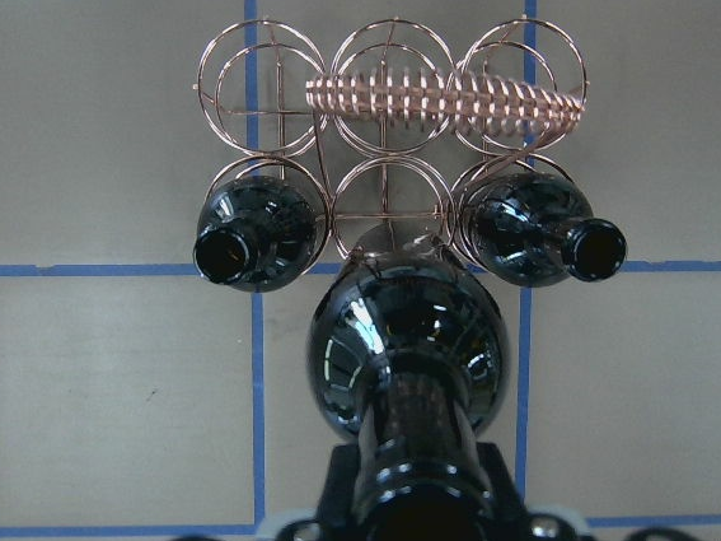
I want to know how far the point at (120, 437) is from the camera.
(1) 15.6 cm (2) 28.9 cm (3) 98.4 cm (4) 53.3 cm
(4)
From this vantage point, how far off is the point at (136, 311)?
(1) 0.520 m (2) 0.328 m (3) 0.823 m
(1)
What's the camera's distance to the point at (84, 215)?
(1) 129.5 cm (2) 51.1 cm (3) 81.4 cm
(2)
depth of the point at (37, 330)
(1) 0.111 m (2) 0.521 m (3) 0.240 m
(2)
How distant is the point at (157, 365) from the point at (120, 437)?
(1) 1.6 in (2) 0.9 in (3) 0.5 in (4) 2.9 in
(4)
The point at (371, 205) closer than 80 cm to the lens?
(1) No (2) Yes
(2)
